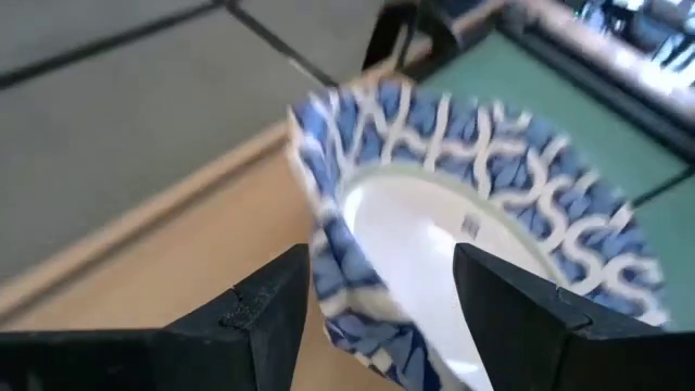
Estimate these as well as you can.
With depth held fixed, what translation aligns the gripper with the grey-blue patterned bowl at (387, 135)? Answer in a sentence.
Jog 11 millimeters to the right and 20 millimeters up.

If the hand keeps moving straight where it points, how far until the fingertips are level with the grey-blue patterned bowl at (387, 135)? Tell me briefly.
Close to 114 millimeters.

